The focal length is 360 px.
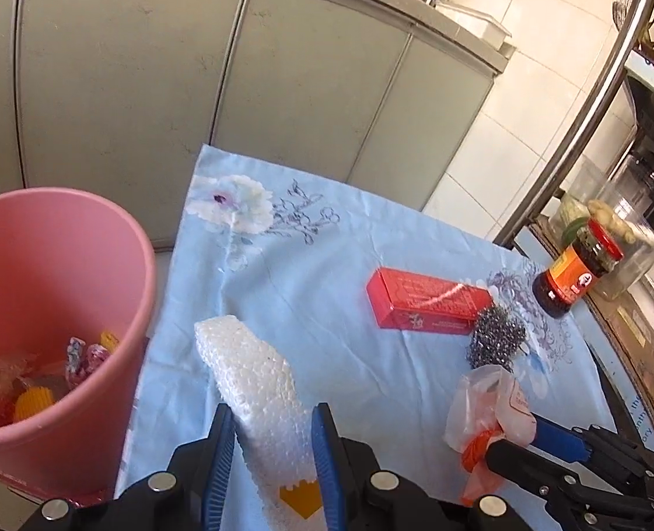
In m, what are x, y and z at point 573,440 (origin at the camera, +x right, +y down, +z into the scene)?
(0.156, 0.096, 0.163)

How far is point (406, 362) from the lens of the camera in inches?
10.07

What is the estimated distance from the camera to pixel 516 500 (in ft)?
0.656

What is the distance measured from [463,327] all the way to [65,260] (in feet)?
1.191

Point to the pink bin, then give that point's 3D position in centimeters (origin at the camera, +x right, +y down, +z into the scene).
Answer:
(3, 332), at (-32.1, 5.3, 24.9)

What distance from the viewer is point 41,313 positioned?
282 millimetres

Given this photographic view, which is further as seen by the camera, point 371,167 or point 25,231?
point 371,167

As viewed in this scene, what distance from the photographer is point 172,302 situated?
0.206 meters

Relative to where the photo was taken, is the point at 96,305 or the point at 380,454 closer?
the point at 380,454

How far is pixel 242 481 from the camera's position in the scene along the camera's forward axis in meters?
0.150

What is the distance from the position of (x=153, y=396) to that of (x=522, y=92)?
1.143m

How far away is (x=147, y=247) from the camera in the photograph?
0.730 feet

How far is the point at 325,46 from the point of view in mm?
661

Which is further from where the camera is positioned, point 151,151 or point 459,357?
point 151,151

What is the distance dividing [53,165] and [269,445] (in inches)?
28.14

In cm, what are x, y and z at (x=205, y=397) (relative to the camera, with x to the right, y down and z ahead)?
(-6.3, 6.8, 17.1)

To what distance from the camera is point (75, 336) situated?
0.315 meters

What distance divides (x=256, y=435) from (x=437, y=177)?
1.174m
